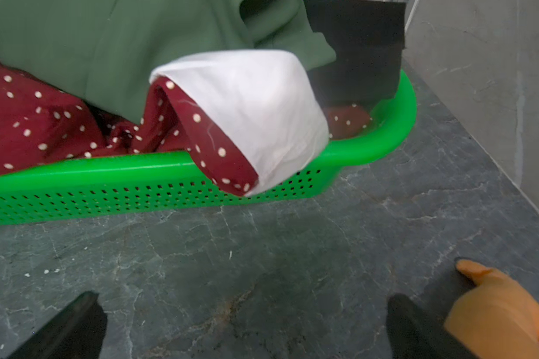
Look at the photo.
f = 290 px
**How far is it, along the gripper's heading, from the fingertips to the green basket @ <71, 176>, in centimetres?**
6.7 centimetres

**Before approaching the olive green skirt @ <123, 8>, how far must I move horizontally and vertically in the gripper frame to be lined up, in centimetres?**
left by 6.8 centimetres / up by 7.6 centimetres

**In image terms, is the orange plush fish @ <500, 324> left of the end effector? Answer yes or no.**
no

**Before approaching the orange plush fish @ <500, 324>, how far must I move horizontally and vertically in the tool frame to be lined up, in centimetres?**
right by 13.5 centimetres / down by 6.6 centimetres

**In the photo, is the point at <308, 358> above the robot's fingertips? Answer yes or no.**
no

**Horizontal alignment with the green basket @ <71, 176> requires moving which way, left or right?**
left

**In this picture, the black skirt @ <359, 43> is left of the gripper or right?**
right

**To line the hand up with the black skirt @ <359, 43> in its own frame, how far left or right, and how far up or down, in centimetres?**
right by 7.7 centimetres / up by 5.1 centimetres

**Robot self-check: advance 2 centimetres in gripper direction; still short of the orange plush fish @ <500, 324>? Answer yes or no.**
yes

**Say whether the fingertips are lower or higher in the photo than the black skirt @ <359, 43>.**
lower

